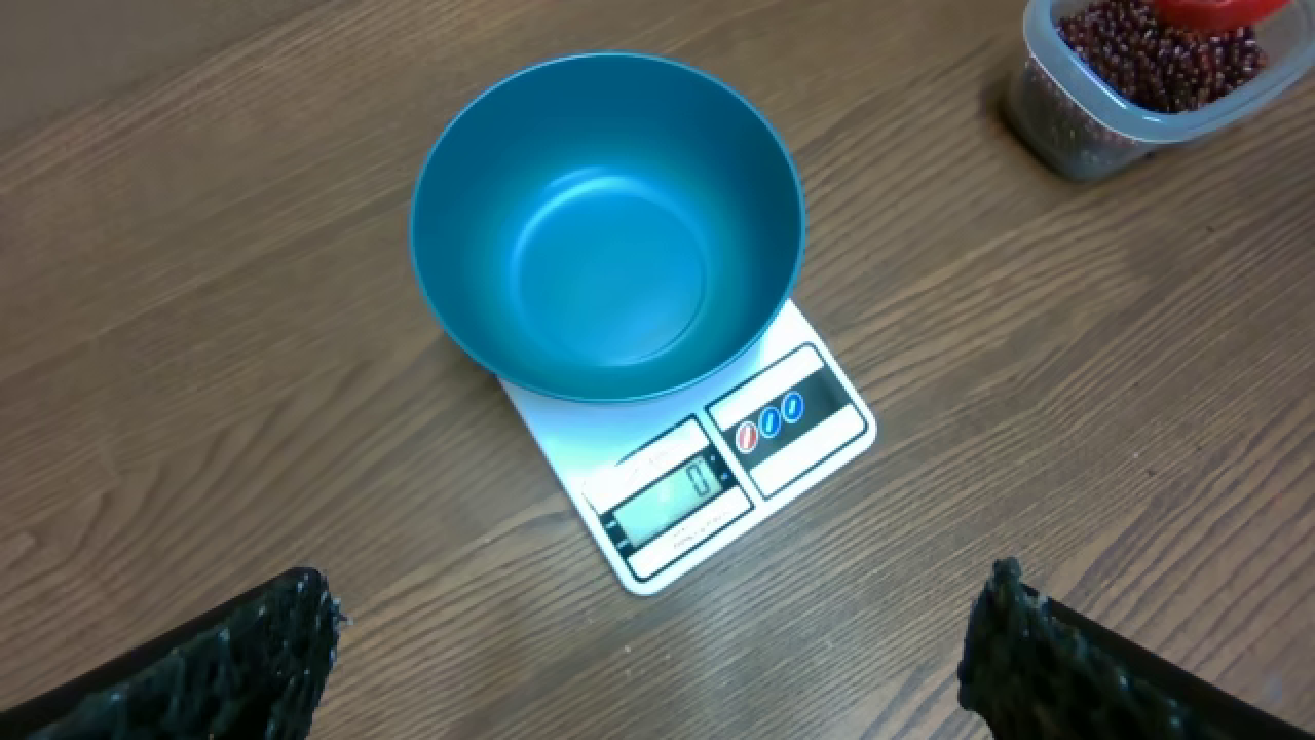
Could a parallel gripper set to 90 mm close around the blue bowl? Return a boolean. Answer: False
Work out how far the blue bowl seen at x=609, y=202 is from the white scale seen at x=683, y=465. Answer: 143 mm.
